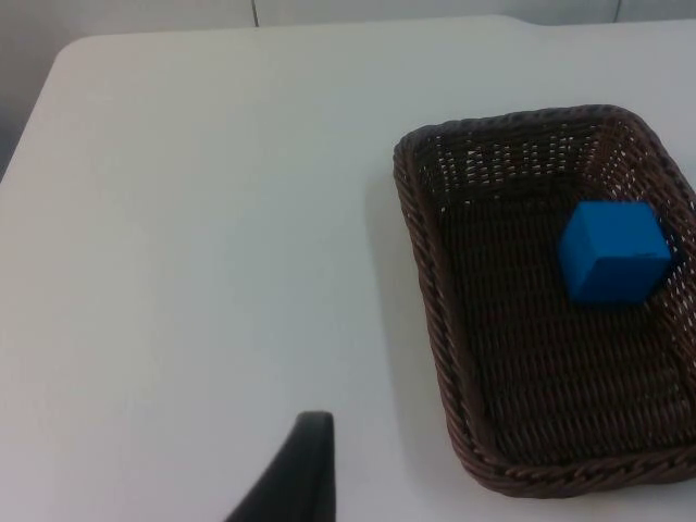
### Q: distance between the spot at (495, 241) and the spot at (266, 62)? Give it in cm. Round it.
33 centimeters

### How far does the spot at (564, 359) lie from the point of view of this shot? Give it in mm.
441 millimeters

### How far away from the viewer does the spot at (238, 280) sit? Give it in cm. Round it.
50 centimeters

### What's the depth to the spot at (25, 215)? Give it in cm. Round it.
55 centimeters

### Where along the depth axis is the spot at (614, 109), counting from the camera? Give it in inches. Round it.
20 inches

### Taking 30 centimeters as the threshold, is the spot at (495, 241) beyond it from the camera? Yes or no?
Yes

